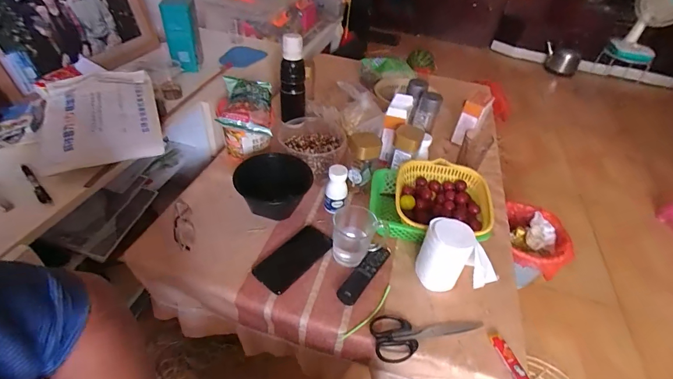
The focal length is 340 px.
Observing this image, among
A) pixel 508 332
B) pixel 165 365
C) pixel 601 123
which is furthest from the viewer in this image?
pixel 601 123

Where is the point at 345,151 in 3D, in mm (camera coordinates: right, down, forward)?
(21, -89, 815)

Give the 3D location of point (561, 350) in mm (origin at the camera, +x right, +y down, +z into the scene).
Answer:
(661, 473, 1010)

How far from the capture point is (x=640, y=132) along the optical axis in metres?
2.133

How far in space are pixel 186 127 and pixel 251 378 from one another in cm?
70.4

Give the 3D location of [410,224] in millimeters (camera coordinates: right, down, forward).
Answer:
(144, 68, 673)

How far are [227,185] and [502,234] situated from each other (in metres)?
0.637

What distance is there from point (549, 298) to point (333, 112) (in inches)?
35.54

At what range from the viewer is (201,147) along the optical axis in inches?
40.42

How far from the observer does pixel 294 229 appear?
0.719 m

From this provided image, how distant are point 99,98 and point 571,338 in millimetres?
1389

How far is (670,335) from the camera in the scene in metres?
1.067

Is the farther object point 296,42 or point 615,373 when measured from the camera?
point 615,373

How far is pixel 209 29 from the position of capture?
1.267m

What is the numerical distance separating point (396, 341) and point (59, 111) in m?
0.793

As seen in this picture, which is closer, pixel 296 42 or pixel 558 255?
pixel 296 42

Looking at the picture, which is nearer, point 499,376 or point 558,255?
point 499,376

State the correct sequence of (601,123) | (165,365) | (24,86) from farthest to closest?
(601,123)
(165,365)
(24,86)

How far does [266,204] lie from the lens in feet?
2.256

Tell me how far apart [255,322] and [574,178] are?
1.665m

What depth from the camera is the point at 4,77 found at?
29.33 inches

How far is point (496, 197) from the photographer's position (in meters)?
0.871

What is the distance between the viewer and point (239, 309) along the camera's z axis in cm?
61.4
